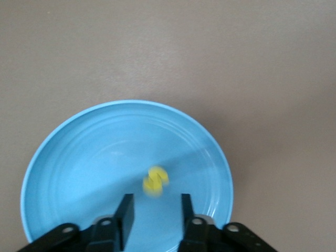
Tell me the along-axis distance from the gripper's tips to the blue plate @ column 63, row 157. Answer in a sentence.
The approach depth from the fingertips to the blue plate @ column 63, row 157 is about 1.1 inches.
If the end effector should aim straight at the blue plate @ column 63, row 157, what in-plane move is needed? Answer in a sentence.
The planar move that aligns the end effector with the blue plate @ column 63, row 157 is 3.5 inches to the left and 1.3 inches up.
